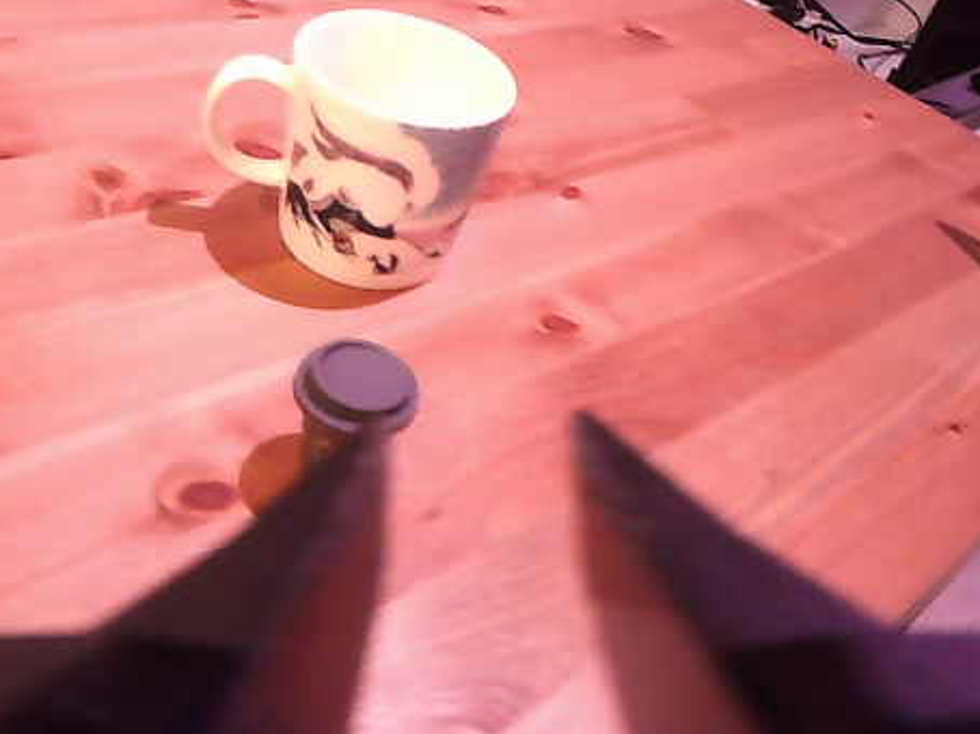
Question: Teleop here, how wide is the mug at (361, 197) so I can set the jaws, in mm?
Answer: 102 millimeters

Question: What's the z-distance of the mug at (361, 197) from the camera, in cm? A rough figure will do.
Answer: 35 centimeters

